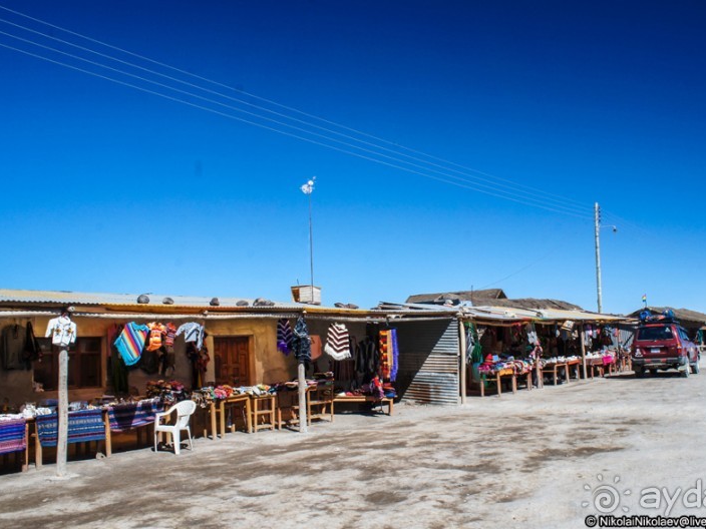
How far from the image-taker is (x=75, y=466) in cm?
1040

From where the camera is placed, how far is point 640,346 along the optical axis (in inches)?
892

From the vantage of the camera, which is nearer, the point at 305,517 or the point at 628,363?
the point at 305,517

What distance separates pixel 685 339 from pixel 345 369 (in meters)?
14.0

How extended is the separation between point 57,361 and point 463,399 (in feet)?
32.1

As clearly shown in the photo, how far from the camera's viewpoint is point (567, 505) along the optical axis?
6884 mm

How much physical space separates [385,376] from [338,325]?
6.70 ft

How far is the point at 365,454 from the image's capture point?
34.0 feet

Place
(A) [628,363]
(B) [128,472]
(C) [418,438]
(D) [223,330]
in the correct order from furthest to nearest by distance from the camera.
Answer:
(A) [628,363] → (D) [223,330] → (C) [418,438] → (B) [128,472]

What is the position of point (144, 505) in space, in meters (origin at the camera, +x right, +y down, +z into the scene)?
(-2.47, 2.87, 7.75)

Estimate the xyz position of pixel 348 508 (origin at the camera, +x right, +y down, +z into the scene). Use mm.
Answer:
(-49, 2728, 7207)

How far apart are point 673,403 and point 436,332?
598 cm

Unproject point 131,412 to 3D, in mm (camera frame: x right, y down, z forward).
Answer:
(-3841, 2575, 11328)

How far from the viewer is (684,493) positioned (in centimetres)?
705

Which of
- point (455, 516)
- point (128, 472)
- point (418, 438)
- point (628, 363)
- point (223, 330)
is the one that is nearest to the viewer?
point (455, 516)

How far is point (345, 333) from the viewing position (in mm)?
15002

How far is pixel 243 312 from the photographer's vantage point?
12783mm

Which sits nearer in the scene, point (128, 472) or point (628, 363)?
point (128, 472)

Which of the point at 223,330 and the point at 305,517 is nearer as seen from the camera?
the point at 305,517

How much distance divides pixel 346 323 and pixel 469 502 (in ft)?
33.3

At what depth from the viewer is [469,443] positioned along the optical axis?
1096cm

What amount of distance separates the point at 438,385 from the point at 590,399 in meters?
4.08

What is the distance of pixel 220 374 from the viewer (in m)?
14.6
